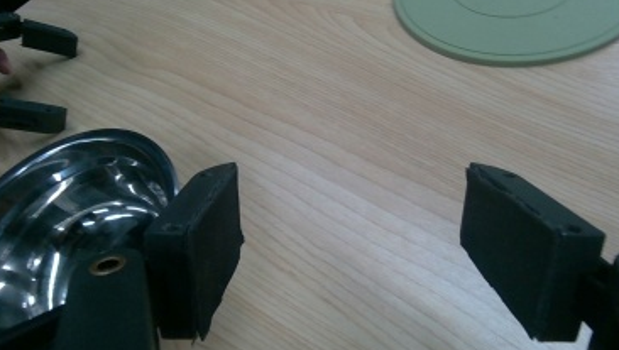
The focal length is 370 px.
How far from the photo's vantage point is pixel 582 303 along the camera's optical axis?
68 millimetres

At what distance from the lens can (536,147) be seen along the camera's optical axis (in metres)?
0.185

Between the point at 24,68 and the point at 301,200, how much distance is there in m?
0.333

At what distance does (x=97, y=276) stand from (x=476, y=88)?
212mm

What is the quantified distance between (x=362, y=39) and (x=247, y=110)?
0.314 ft

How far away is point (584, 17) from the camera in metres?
0.214

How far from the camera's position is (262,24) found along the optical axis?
296 mm

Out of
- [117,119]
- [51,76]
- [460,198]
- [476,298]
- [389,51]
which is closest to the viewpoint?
[476,298]

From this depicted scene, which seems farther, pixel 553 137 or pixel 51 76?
pixel 51 76

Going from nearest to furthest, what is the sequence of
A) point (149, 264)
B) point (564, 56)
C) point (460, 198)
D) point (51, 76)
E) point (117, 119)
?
point (149, 264), point (460, 198), point (564, 56), point (117, 119), point (51, 76)

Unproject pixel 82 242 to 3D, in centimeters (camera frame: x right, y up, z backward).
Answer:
(-13.2, -3.9, -21.6)

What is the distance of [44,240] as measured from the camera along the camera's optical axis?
212 millimetres

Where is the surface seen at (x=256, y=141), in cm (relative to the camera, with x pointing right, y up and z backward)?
(-3.4, 2.2, -23.4)

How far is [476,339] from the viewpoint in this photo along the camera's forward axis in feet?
0.493

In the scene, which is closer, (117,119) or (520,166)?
(520,166)

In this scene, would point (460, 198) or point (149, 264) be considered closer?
point (149, 264)

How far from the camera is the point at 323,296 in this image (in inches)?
6.87

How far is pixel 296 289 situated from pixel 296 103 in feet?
0.394

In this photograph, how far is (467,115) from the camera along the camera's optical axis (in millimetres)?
205

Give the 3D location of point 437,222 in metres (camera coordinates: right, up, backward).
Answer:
(0.063, -0.023, -0.179)

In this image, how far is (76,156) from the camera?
0.209 m

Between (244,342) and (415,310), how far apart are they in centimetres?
8.0

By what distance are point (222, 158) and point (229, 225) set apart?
0.149 meters
